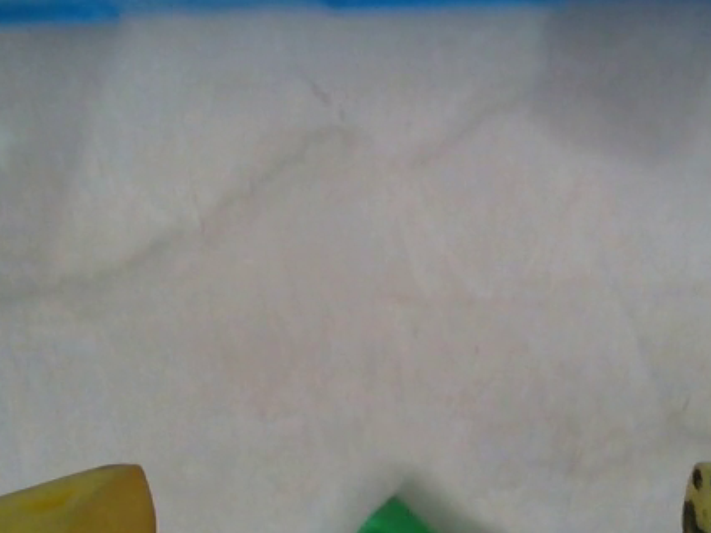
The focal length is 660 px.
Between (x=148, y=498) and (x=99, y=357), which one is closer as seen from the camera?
(x=148, y=498)

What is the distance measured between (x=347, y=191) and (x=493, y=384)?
0.263ft

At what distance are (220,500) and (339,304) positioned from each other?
8.7cm

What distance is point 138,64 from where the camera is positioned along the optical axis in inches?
10.35

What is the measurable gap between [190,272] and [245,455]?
70 mm

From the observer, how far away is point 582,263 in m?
0.194

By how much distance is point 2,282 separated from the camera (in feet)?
0.960

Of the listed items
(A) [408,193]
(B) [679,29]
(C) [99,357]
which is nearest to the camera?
(B) [679,29]

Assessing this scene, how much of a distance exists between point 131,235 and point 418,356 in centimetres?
12.5

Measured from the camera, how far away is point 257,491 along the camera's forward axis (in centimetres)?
24.1

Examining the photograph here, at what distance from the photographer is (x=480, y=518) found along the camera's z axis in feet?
0.680

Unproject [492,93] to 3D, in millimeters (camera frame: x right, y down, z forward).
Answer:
(43, -55, 205)

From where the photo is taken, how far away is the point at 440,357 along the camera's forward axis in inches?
8.36

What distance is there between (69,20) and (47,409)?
16.0 cm

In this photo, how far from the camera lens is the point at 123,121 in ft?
0.871

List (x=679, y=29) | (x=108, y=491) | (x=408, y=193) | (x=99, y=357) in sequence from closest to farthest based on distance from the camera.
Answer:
(x=108, y=491) → (x=679, y=29) → (x=408, y=193) → (x=99, y=357)

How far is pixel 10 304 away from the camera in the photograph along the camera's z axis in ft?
0.954

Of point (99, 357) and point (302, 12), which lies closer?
point (302, 12)

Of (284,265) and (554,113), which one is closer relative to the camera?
(554,113)

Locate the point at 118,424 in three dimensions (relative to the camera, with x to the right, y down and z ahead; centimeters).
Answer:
(-9.2, 6.2, 26.7)

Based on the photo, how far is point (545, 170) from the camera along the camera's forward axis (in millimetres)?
198

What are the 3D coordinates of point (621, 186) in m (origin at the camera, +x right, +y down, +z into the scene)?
(0.079, -0.024, 0.189)

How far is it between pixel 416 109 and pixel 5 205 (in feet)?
0.616
